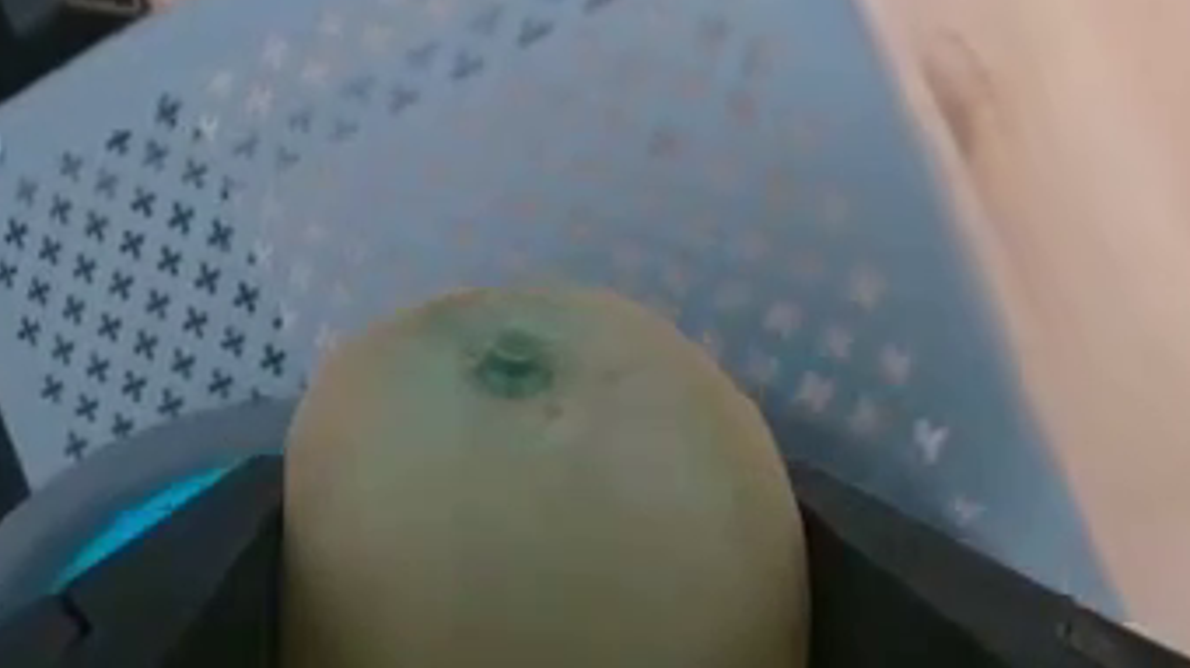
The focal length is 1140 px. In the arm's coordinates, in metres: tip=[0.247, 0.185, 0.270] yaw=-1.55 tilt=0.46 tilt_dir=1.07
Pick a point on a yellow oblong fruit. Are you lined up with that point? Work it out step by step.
Yellow oblong fruit: pixel (547, 575)
Spot straight below the gripper: (553, 500)
Gap right in the picture ≈ 0.009 m
Gap up in the picture ≈ 0.004 m
Picture right, in the arm's axes = (cos(yaw), sin(yaw)) = (cos(-1.55), sin(-1.55)) = (0.021, -1.000)
Picture up, in the arm's axes = (-sin(yaw), cos(yaw)) = (1.000, 0.021)
Move = gap right × picture right + gap up × picture up = 0.009 × (0.021, -1.000) + 0.004 × (1.000, 0.021) = (0.004, -0.009) m
New position = tip + move = (0.247, 0.185) + (0.004, -0.009) = (0.251, 0.176) m
Distance to move = √(0.004² + (-0.009)²) = 0.010 m
Lined up (within 0.02 m)? 0.010 < 0.02, so yes
